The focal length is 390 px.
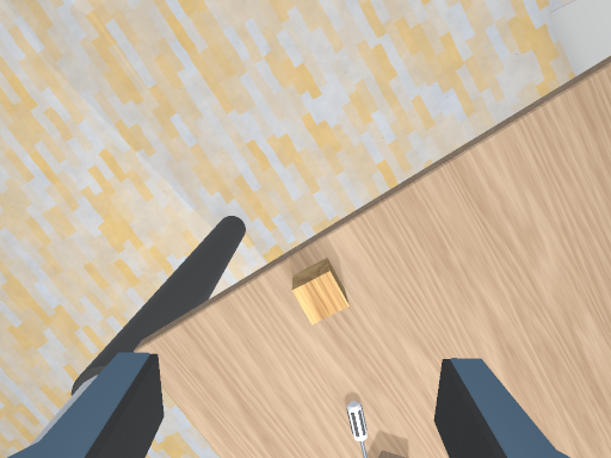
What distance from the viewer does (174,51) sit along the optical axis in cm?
116.2

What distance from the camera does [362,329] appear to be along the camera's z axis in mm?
471

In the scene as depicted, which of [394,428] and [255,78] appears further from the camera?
[255,78]

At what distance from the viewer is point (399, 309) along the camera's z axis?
46.5 centimetres

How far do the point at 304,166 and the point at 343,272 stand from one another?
0.83 meters

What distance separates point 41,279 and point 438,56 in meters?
1.46

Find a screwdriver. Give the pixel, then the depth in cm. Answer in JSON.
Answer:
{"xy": [357, 424], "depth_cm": 48.1}

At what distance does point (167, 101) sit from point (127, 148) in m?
0.20

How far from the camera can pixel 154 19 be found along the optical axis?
1141 millimetres

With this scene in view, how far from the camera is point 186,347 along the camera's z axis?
47.5cm

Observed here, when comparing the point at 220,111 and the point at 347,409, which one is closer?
the point at 347,409

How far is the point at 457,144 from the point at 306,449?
1023mm

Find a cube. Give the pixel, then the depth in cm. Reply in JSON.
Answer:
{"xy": [319, 291], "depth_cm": 41.1}

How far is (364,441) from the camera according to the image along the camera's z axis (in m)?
0.51

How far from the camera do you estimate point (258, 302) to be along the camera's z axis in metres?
0.46

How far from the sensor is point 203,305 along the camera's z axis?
0.48 m

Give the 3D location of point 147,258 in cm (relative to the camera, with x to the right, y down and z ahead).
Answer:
(-52.7, 9.7, 131.5)

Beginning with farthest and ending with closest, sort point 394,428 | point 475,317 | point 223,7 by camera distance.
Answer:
1. point 223,7
2. point 394,428
3. point 475,317

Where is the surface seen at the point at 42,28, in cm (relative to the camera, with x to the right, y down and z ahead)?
(-76.3, -58.3, 114.4)
